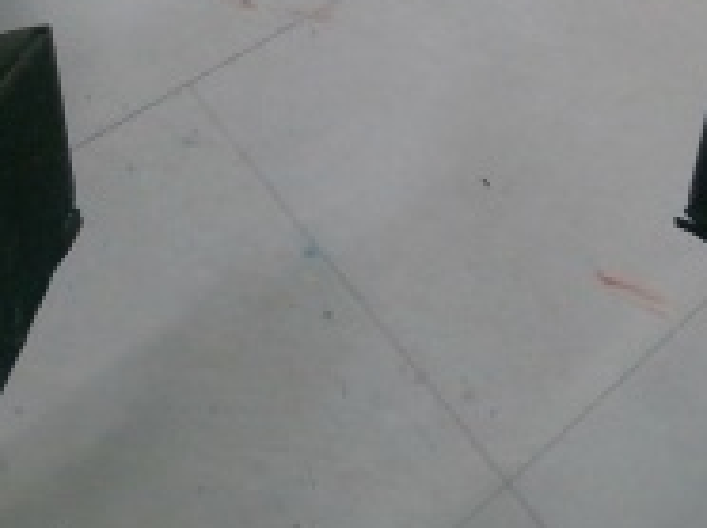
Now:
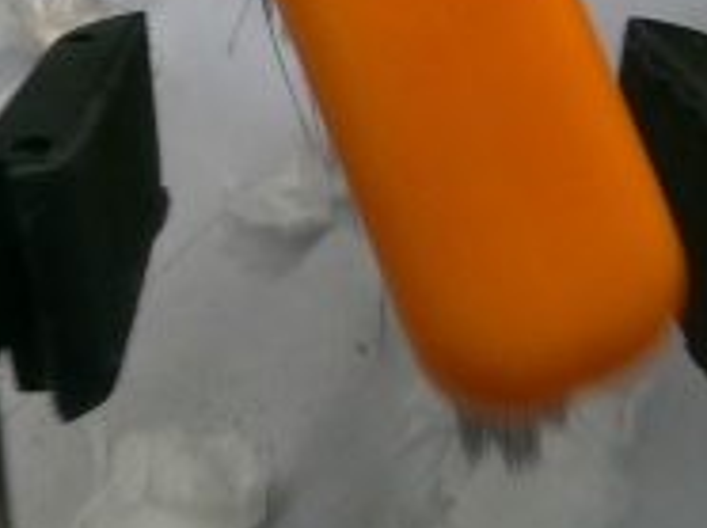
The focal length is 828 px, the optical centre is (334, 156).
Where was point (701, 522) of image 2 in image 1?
out of view
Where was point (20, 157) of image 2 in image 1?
on the gripper
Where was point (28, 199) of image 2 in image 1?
on the gripper
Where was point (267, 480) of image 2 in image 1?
out of view
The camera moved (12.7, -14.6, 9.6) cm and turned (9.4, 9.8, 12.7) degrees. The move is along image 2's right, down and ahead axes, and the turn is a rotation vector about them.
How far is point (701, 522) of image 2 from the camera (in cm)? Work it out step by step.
In image 1: out of view, so can't triangulate
Depth by eye ≈ 16.4 cm
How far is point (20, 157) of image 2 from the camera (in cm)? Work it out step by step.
In image 1: it moves with the camera, so can't triangulate
Depth by eye ≈ 7.8 cm
